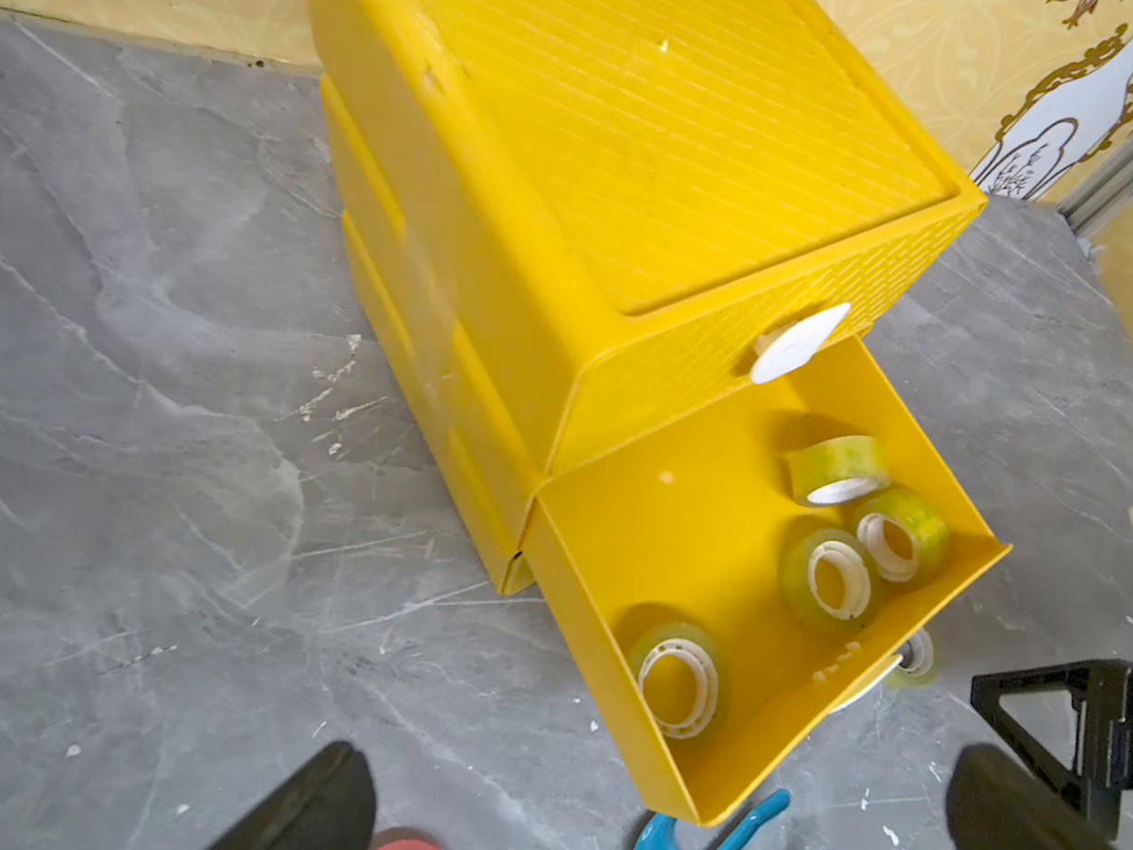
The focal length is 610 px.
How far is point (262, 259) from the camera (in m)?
0.382
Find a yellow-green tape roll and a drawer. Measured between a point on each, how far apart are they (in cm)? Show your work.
Yellow-green tape roll: pixel (839, 468), depth ~ 30.2 cm
Drawer: pixel (656, 533), depth ~ 29.6 cm
Difference in the image plane ~ 9.5 cm
Depth difference = 30.2 - 29.6 = 0.6 cm
Total distance = sqrt(difference in the image plane**2 + depth difference**2) = sqrt(9.5**2 + 0.6**2) = 9.5 cm
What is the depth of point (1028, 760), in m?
0.284
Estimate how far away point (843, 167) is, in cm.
22.3
